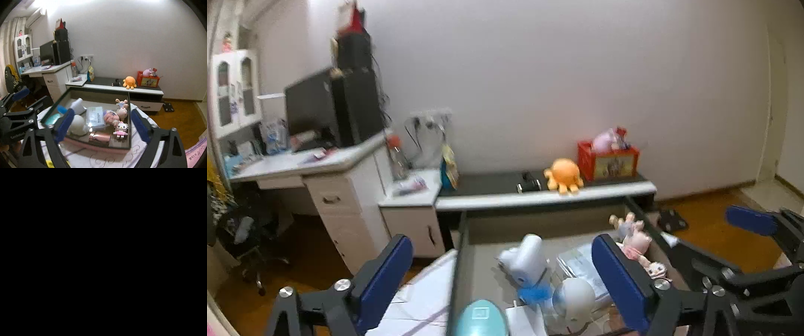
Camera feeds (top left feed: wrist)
- the orange plush octopus at <129, 82> further than 40 cm from cam
- Yep.
- the red crate at <147, 79> further than 60 cm from cam
- Yep.
- point <81, 104> further than 50 cm from cam
- Nope.
- point <99, 50> further than 50 cm from cam
- Yep.
